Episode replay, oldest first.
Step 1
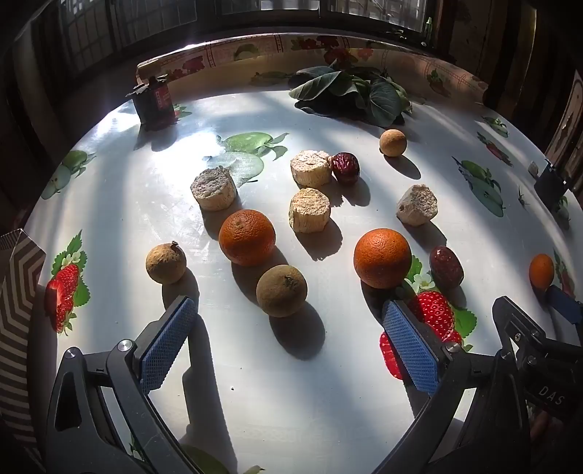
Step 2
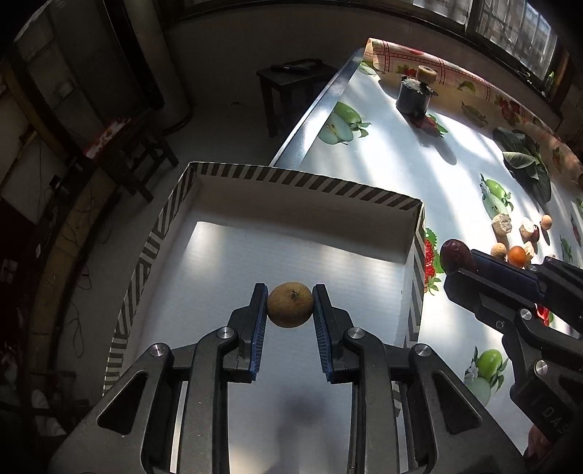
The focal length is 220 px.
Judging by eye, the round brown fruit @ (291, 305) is 107 millimeters from the camera.
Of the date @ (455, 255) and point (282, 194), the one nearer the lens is the date @ (455, 255).
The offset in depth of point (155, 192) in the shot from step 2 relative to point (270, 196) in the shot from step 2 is 999 millimeters.
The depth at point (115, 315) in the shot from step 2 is 900 millimeters.
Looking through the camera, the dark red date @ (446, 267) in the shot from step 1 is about 111 millimeters away.
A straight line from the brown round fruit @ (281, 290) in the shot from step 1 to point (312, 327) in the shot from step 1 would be 28 millimeters long.
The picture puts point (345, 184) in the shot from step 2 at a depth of 194 millimeters.
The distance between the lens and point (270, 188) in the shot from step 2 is 215 millimeters.
